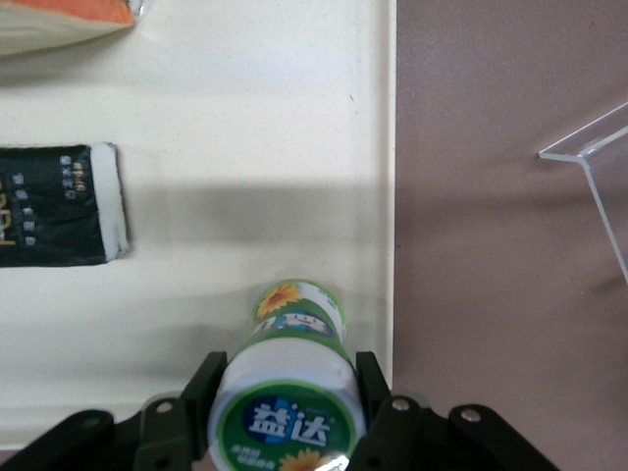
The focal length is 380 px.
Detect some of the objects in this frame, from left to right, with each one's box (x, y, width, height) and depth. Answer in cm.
- white tray: [0, 0, 395, 448], 18.1 cm
- black tissue packet: [0, 143, 129, 124], 15.9 cm
- clear acrylic box: [539, 103, 89, 180], 18.4 cm

